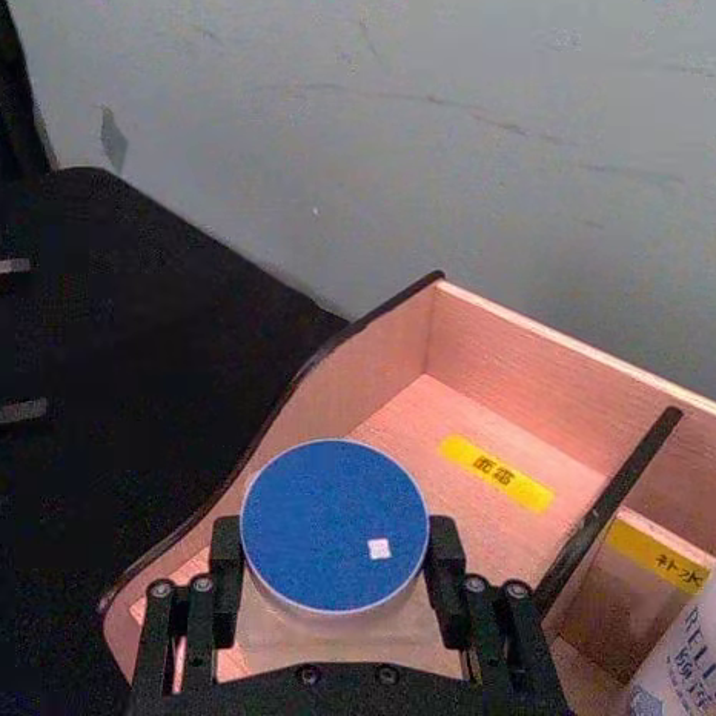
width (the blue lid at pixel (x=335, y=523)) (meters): 0.04
